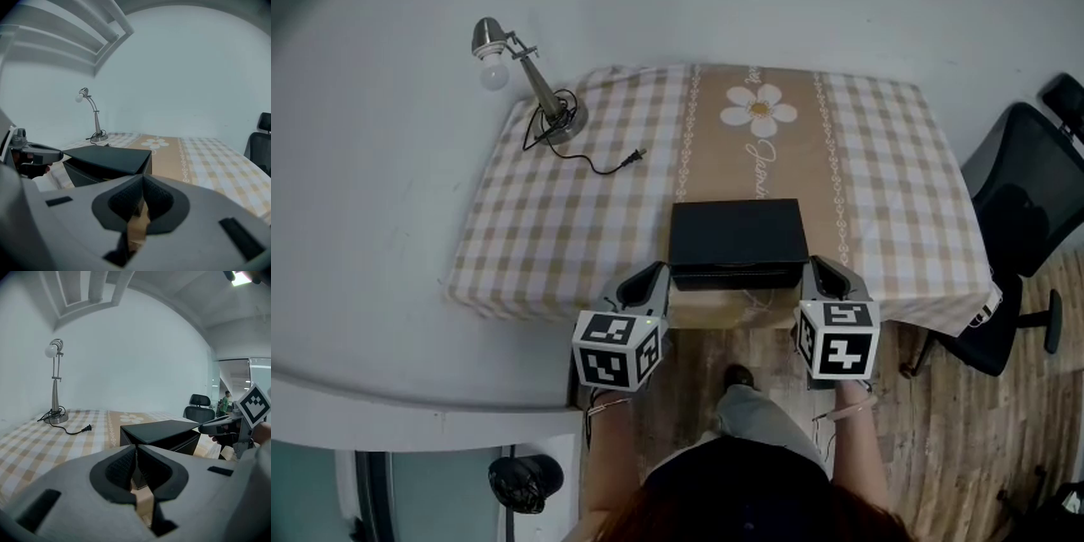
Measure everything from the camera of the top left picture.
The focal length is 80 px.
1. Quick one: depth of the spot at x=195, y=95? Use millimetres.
It's roughly 461 millimetres from the lens.
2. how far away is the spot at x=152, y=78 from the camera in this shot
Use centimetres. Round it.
Depth: 56 centimetres.
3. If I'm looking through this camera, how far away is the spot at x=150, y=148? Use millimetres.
Looks like 427 millimetres.
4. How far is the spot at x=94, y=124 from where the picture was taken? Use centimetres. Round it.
The depth is 88 centimetres.
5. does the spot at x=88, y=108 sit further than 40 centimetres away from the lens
Yes
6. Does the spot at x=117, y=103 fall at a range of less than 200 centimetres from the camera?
Yes
